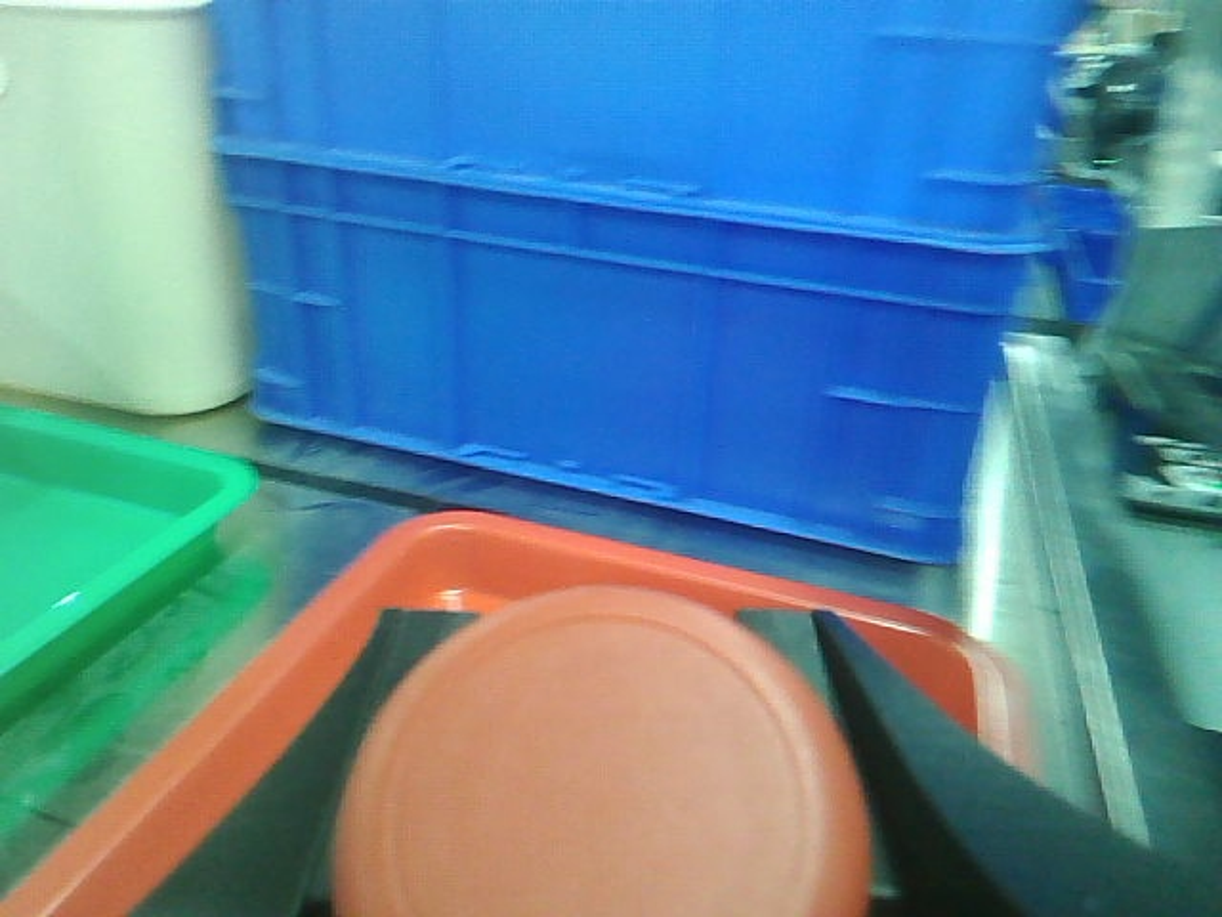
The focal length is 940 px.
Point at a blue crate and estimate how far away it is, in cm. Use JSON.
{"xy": [888, 113], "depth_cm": 39.9}
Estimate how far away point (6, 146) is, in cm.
50.3
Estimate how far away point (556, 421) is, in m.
0.51
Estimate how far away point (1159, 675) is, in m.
0.37
